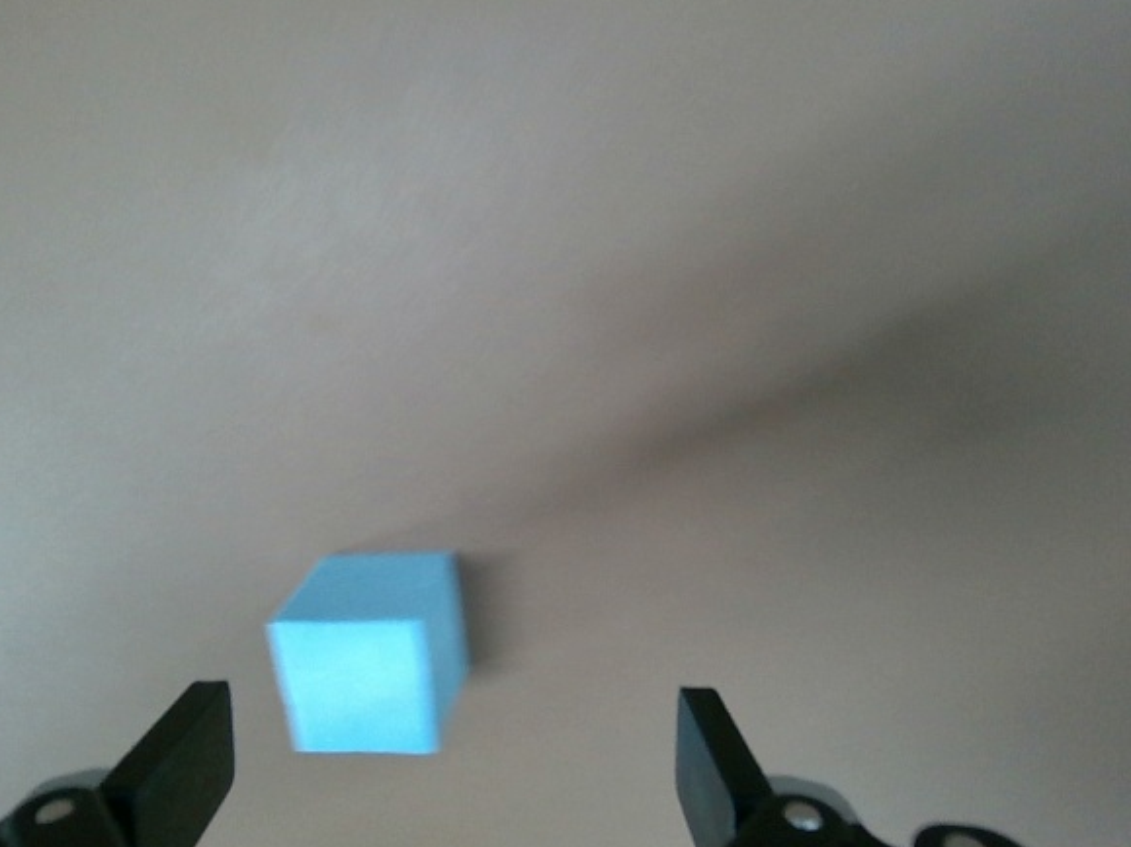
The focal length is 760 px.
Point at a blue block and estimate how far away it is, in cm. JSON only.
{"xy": [370, 643], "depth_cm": 27.9}
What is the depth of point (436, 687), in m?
0.294
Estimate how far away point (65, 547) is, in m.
0.360
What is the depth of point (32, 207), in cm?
31.4
